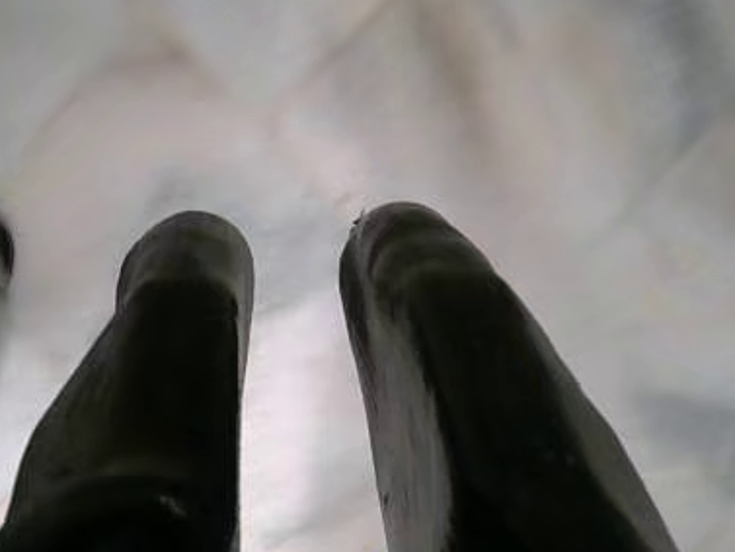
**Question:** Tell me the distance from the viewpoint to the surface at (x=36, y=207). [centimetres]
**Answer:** 58 centimetres

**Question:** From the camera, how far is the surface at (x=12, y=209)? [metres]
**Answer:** 0.57 metres

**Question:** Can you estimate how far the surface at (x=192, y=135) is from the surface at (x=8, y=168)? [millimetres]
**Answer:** 140 millimetres

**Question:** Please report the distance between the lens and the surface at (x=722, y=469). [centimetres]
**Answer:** 87 centimetres

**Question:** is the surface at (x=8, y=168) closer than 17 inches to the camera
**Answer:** No

